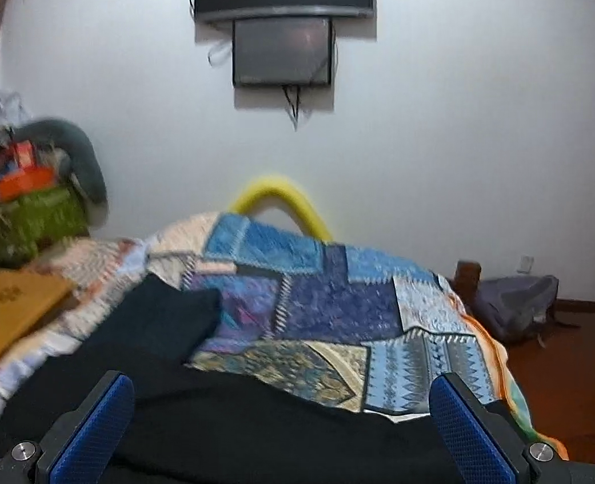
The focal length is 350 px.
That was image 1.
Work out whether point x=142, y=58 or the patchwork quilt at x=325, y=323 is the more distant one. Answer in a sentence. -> Looking at point x=142, y=58 and the patchwork quilt at x=325, y=323, the one further back is point x=142, y=58.
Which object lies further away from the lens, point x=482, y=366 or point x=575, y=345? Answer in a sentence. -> In this photo, of point x=482, y=366 and point x=575, y=345, the more distant one is point x=575, y=345.
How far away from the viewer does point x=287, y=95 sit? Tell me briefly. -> In camera coordinates, point x=287, y=95 has a depth of 4.5 feet.
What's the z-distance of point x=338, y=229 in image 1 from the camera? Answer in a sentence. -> Point x=338, y=229 in image 1 lies at roughly 5.2 feet from the camera.
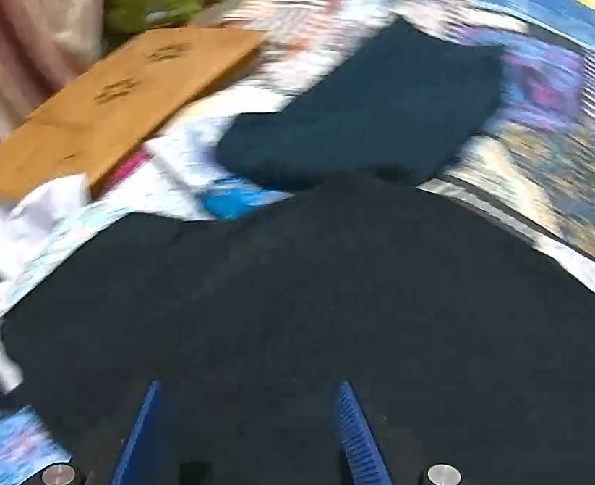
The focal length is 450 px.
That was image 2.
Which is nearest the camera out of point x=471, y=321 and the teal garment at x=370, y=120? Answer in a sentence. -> Looking at point x=471, y=321 and the teal garment at x=370, y=120, the camera sits closer to point x=471, y=321.
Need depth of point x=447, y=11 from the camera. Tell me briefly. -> The camera sees point x=447, y=11 at a depth of 1.8 feet.
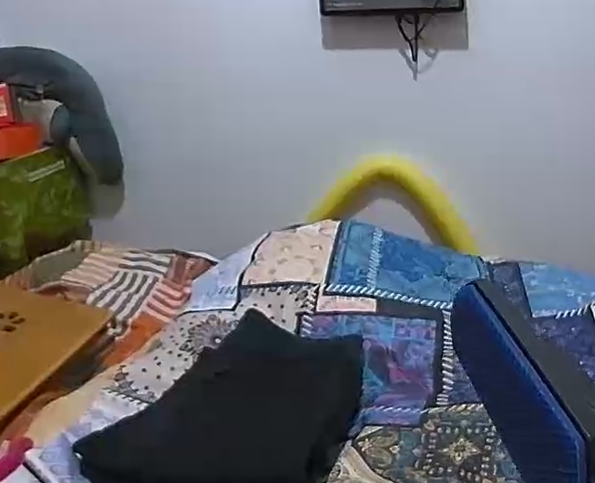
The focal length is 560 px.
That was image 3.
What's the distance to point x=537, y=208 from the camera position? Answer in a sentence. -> From the viewpoint of this photo, point x=537, y=208 is 5.2 feet away.
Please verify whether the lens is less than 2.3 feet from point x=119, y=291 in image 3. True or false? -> false
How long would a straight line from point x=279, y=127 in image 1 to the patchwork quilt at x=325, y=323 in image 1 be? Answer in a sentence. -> The Euclidean distance from point x=279, y=127 in image 1 to the patchwork quilt at x=325, y=323 in image 1 measures 3.5 feet.
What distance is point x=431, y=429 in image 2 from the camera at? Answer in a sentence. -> Looking through the camera, point x=431, y=429 in image 2 is about 0.6 feet away.
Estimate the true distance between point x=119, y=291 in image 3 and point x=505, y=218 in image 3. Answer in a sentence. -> In the real scene, point x=119, y=291 in image 3 and point x=505, y=218 in image 3 are separated by 3.6 feet, point to point.
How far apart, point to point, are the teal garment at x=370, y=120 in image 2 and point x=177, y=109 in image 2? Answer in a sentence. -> From the teal garment at x=370, y=120 in image 2 to point x=177, y=109 in image 2 it is 1.1 feet.
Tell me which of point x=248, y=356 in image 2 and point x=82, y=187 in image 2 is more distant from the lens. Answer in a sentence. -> Between point x=248, y=356 in image 2 and point x=82, y=187 in image 2, the more distant from the lens is point x=82, y=187 in image 2.
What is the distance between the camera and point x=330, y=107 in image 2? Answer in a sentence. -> The image puts point x=330, y=107 in image 2 at a depth of 1.5 feet.
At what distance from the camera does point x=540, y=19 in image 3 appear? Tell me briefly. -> The depth of point x=540, y=19 in image 3 is 4.5 feet.
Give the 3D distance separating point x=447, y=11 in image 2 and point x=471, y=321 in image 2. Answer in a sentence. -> In the real scene, point x=447, y=11 in image 2 and point x=471, y=321 in image 2 are separated by 1.7 feet, point to point.
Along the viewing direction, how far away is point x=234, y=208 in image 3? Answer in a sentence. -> The camera sees point x=234, y=208 in image 3 at a depth of 5.9 feet.
